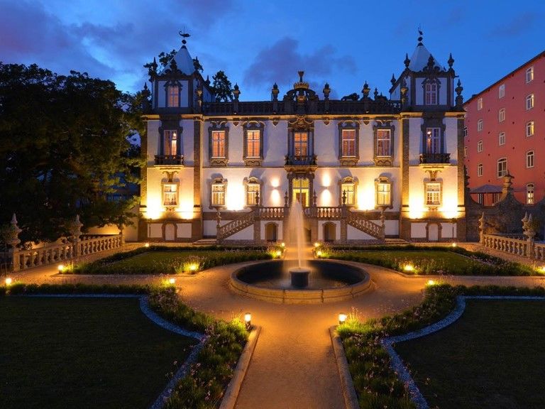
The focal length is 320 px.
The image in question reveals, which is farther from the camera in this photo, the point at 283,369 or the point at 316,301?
the point at 316,301

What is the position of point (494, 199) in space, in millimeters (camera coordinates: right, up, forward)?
(27264, 573, 37480)

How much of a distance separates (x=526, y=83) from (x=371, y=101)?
1829 cm

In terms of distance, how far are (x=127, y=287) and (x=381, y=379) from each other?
948 centimetres

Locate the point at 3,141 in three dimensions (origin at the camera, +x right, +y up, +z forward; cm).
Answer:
(-1298, 306, 1658)

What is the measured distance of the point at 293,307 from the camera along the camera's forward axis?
9861 mm

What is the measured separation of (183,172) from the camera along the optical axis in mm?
27984

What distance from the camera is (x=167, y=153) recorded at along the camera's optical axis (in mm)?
28101

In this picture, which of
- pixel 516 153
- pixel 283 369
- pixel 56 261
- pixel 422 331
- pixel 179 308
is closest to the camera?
pixel 283 369

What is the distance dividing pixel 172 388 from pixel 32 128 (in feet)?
55.4

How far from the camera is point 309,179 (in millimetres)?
27148

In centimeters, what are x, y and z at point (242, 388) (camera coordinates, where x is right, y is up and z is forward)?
(-51, -319, 562)

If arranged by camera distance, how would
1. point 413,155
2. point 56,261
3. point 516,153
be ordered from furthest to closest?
point 516,153 → point 413,155 → point 56,261

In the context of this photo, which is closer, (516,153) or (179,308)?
(179,308)

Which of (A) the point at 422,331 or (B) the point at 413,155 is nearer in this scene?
(A) the point at 422,331

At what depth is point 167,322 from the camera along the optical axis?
28.5 ft

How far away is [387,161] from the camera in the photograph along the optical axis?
87.9 feet

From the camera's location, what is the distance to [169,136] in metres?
28.1

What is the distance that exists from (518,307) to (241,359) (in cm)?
861

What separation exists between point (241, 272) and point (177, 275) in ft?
10.7

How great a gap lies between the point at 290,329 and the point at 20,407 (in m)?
5.23

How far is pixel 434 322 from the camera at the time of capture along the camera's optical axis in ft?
26.6

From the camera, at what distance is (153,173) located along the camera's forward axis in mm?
28121
